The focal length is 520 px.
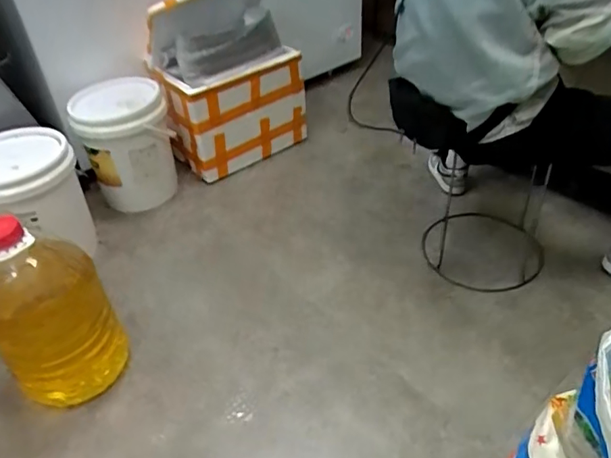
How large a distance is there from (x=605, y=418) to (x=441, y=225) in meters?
1.057

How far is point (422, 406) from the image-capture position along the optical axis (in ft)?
4.003

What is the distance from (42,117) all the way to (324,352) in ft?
3.906

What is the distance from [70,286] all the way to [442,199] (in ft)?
3.582

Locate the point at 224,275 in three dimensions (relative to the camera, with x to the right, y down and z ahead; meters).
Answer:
(-0.230, 0.131, 1.474)

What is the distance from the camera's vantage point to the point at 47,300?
43.97 inches

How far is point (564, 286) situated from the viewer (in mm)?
1366

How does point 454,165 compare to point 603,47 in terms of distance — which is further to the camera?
point 454,165

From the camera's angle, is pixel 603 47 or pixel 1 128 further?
pixel 1 128

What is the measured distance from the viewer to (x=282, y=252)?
1.492 m

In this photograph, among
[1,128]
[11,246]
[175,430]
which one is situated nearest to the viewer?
[11,246]

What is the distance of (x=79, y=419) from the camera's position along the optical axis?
1.224m

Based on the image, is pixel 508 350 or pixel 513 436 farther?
pixel 508 350

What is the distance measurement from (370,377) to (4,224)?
874mm

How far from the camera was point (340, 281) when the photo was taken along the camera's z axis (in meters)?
1.504

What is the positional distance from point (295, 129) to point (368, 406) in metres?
1.179

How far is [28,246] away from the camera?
1073 mm

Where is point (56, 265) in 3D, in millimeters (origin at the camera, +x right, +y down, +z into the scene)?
(-537, 79, 1127)

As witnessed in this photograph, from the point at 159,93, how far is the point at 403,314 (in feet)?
3.535

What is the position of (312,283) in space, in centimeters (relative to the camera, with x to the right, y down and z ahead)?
(1.9, 14.5, 138.8)

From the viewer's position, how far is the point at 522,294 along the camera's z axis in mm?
1381

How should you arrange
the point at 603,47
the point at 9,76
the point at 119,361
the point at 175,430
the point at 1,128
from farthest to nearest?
the point at 9,76 > the point at 1,128 > the point at 119,361 > the point at 175,430 > the point at 603,47

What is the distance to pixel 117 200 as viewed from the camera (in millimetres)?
1752
